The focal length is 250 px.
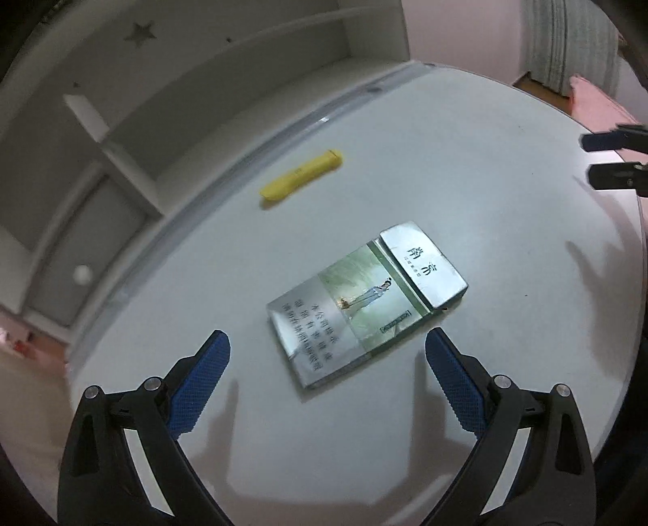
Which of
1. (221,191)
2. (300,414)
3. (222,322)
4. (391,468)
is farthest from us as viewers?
(221,191)

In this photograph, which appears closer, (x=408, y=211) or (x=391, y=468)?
(x=391, y=468)

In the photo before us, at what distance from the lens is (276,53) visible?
333 millimetres

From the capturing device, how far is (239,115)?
36.8cm

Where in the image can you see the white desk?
(466, 154)

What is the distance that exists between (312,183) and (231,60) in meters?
0.312

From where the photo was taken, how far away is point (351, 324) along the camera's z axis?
0.140m

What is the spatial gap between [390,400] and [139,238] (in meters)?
0.334

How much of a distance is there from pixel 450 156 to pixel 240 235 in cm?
22.0

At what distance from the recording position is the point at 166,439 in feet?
0.144

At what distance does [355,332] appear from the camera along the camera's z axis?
0.453 ft

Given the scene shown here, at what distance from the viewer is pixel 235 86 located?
0.335 metres

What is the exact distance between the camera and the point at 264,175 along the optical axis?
254mm

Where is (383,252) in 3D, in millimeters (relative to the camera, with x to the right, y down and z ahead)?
(38, -7, 156)

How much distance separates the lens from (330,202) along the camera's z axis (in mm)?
212

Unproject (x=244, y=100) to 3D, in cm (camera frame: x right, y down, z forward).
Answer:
(-14.6, -29.5, 36.4)

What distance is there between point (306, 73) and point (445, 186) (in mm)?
408

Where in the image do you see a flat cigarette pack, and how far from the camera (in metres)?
[365, 300], 0.145 metres

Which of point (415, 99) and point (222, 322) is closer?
point (222, 322)
